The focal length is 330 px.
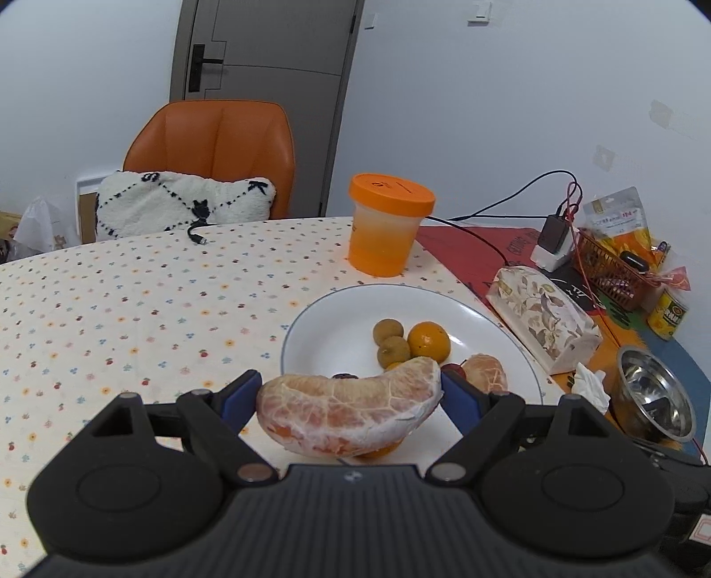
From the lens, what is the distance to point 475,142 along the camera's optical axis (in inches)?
35.65

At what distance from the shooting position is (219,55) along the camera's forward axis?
110.3cm

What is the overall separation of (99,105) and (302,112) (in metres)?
1.023

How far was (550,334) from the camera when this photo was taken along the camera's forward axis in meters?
0.298

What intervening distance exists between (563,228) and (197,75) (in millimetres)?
1513

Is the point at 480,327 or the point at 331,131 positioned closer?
the point at 480,327

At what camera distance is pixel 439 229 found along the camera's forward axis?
1.876 feet

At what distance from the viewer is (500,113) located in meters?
0.793

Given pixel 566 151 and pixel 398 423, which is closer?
pixel 398 423

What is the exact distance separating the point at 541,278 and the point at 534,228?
0.554 m

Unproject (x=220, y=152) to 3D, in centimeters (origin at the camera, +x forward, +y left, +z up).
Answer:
(76.6, 34.8, 38.3)

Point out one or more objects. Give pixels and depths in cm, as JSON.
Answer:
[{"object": "orange chair", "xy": [213, 146], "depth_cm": 75.8}, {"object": "basket", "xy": [608, 271], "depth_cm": 51.0}, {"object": "orange-lidded cup", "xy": [389, 225], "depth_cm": 36.1}, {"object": "peeled pomelo segment", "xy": [349, 407], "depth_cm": 12.1}, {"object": "white plate", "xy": [338, 311], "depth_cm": 28.3}, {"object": "tissue box", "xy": [541, 313], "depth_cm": 31.4}]

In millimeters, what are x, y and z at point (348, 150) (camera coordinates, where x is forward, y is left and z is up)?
(1570, 20, 744)

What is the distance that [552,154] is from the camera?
685 mm

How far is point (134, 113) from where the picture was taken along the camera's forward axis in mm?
1081

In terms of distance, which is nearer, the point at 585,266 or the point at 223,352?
the point at 223,352

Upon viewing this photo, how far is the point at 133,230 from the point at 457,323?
71.0 cm

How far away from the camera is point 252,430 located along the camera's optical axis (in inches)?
8.18
